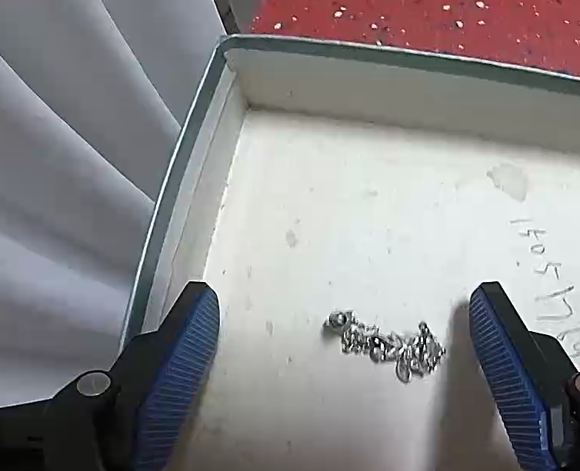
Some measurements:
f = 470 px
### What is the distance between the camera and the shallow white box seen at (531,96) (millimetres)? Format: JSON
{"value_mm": 106}

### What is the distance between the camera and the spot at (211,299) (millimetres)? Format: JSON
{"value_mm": 115}

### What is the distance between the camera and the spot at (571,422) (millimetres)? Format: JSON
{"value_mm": 67}

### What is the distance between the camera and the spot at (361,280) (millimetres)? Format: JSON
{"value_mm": 126}

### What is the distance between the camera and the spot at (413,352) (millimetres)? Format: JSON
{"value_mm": 119}

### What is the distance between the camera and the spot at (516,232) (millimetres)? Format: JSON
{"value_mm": 122}

